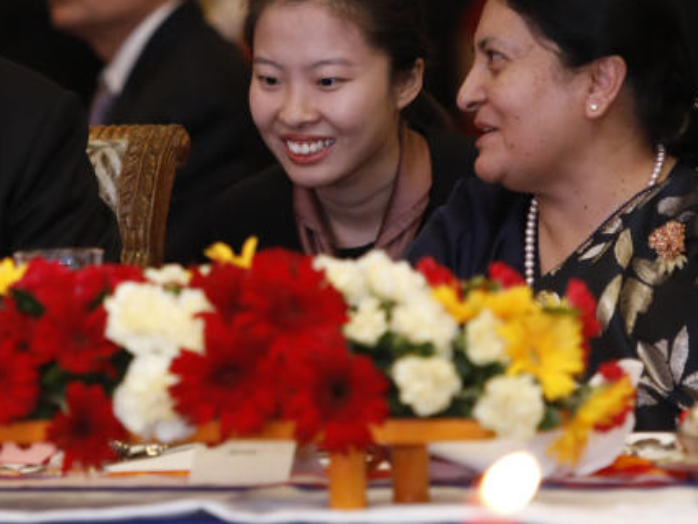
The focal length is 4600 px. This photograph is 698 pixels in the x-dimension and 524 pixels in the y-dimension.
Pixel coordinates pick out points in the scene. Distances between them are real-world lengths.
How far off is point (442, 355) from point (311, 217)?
130 inches

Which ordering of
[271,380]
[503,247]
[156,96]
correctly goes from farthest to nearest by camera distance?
[156,96] > [503,247] > [271,380]

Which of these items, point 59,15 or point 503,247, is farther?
point 59,15

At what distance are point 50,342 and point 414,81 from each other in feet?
10.3

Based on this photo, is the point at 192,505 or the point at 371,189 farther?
the point at 371,189

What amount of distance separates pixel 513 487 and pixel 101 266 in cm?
181

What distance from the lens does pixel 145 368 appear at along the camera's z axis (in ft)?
14.5

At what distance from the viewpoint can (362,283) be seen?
451 centimetres

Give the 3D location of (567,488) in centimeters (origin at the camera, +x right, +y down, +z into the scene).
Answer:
(22, 23, 474)

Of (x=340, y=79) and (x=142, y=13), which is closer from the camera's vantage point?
(x=340, y=79)

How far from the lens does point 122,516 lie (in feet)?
14.4

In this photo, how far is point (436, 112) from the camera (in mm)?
8195

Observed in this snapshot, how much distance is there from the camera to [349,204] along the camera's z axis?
763 centimetres

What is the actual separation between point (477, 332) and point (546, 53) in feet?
7.46

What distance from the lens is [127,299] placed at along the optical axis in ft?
14.8

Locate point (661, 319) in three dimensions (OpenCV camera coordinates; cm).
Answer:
(43, 8, 632)

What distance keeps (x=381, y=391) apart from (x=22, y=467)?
1.11 metres

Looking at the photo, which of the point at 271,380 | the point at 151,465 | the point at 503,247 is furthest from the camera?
the point at 503,247

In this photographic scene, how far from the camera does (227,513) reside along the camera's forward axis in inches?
171

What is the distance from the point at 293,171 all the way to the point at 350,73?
187mm

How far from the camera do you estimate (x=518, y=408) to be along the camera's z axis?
4357mm

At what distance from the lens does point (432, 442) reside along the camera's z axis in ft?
14.8

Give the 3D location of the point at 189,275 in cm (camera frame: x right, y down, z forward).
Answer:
(-16, 1, 465)
